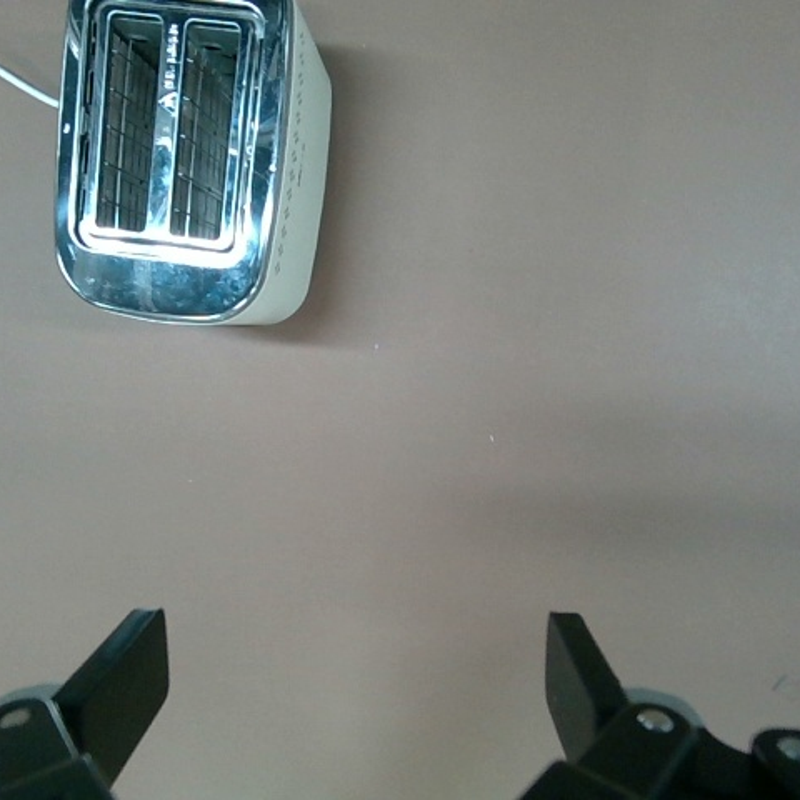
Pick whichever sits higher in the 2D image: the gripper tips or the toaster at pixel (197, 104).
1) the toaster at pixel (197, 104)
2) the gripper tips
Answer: 1
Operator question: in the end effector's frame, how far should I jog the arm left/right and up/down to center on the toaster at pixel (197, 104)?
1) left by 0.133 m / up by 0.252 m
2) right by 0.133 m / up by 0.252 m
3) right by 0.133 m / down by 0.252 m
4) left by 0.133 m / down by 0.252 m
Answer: 1
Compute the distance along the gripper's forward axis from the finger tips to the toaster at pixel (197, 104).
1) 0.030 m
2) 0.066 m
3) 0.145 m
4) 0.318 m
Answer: 4
